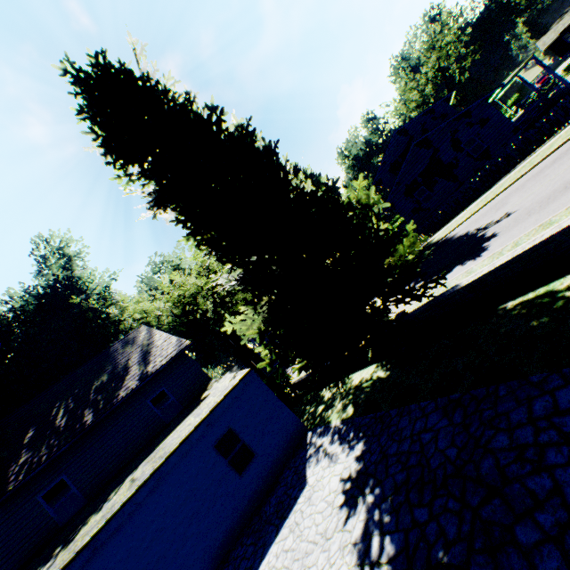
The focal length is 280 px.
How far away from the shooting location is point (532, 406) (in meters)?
4.45

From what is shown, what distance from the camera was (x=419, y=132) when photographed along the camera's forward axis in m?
32.8

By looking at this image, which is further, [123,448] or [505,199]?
[505,199]

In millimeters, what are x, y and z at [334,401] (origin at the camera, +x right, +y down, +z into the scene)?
(2062, 4849, 11891)

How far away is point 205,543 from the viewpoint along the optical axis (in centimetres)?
897

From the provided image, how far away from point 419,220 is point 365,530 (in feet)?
86.8

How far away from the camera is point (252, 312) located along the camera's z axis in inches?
404

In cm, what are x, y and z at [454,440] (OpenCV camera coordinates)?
(307, 282, 516)

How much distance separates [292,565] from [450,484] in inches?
159

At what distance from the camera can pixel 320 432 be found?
414 inches

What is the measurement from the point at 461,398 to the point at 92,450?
15.1 meters

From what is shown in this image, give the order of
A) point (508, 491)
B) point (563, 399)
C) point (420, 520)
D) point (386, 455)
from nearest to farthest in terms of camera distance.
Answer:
point (508, 491) → point (563, 399) → point (420, 520) → point (386, 455)

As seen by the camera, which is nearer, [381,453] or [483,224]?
[381,453]

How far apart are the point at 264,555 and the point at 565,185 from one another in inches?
583

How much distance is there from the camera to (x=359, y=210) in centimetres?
916

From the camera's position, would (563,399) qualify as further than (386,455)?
No

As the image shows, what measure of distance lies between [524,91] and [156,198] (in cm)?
10281

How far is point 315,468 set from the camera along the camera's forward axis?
28.3 ft

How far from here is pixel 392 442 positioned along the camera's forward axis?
6.60 metres

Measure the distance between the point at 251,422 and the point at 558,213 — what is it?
1242 cm

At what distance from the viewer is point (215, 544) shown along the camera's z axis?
29.7 feet

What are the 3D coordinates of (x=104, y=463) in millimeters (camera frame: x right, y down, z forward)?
(-8098, 8018, 12797)

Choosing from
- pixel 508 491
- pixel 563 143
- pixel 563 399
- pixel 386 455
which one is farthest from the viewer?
pixel 563 143
